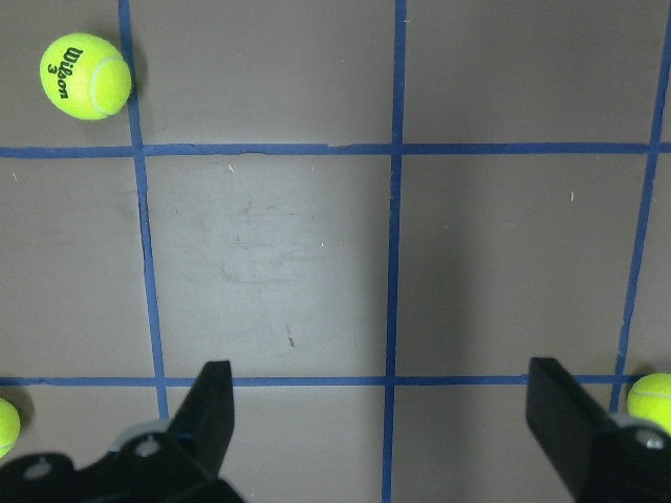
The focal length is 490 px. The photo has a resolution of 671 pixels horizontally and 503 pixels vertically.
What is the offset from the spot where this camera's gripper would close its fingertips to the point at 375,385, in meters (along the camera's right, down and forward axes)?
(0.022, 0.103, 0.354)

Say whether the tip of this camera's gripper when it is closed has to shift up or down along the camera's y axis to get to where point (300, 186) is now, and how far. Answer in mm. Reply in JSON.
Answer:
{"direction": "up", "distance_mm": 99}

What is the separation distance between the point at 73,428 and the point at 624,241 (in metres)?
0.599

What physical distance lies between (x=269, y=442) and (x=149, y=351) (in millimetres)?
161

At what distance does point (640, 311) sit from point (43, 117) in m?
0.604

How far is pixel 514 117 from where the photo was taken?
1.467 ft

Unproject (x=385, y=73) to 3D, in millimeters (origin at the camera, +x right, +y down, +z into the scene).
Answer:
(37, -157, 437)

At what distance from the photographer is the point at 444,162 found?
1.499ft

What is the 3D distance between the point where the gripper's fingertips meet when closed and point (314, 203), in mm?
320

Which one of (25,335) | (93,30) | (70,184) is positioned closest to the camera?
(93,30)

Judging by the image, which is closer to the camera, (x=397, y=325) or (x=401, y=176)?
(x=401, y=176)

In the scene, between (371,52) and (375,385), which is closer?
(371,52)

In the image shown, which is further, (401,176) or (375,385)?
(375,385)

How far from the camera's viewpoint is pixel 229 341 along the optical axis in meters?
0.500

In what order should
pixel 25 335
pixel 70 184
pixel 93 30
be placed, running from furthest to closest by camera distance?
pixel 25 335
pixel 70 184
pixel 93 30

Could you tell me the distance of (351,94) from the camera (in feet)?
1.449

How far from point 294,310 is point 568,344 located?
0.283m

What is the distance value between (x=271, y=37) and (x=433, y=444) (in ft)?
1.448

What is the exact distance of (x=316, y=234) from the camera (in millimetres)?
473

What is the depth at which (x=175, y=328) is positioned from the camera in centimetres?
49.6

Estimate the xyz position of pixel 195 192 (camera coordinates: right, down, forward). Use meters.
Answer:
(-0.140, -0.054, 0.463)

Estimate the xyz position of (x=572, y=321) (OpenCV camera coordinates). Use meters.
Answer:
(0.232, 0.073, 0.497)

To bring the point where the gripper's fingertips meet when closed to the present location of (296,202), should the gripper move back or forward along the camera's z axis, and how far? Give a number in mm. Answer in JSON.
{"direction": "forward", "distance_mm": 306}

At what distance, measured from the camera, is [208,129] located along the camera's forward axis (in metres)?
0.448

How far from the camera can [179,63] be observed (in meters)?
0.434

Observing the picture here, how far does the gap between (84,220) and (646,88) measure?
0.536 metres

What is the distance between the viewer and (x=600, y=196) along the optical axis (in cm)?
46.6
